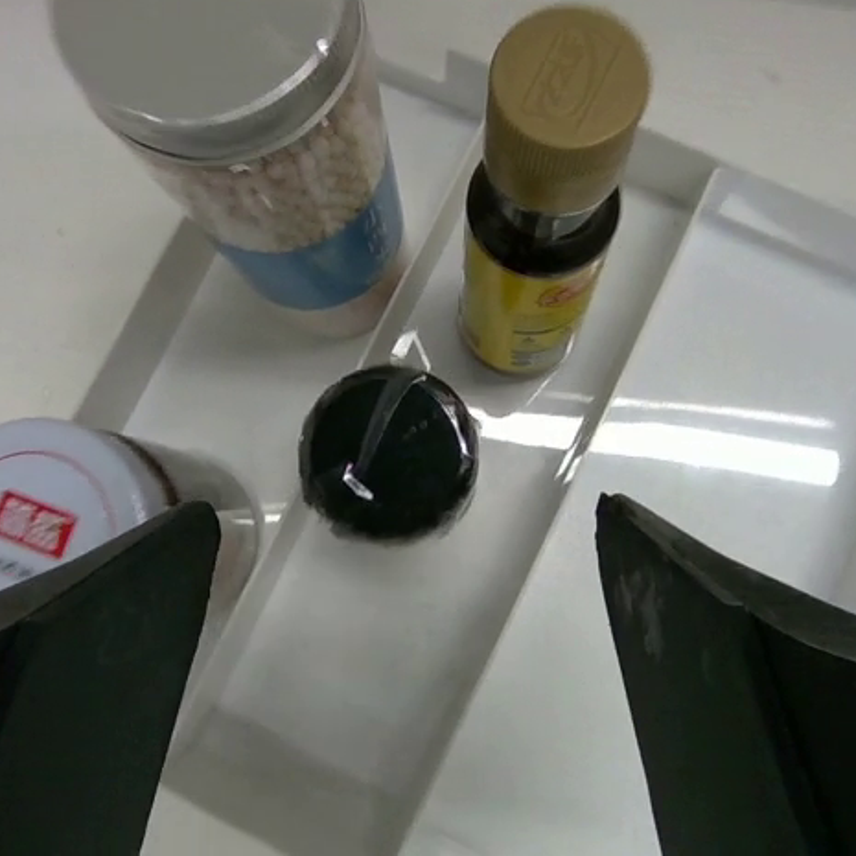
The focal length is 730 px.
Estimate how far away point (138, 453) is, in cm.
18.7
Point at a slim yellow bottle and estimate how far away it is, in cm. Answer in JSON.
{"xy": [547, 212], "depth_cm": 14.6}
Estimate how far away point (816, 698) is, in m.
0.07
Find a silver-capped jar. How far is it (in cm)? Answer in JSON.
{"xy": [260, 138], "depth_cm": 13.6}
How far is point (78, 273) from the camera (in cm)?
28.7
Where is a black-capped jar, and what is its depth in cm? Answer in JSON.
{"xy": [389, 453], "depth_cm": 16.1}
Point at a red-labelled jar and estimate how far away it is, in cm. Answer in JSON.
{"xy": [23, 516], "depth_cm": 17.4}
